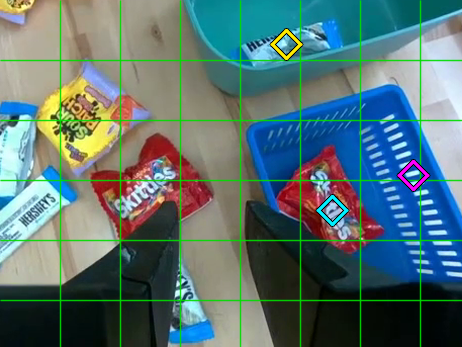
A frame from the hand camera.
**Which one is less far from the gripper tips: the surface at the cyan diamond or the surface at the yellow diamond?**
surface at the cyan diamond

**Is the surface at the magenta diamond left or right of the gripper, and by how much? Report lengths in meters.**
0.145 to the right

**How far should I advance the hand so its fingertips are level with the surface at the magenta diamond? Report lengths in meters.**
0.114

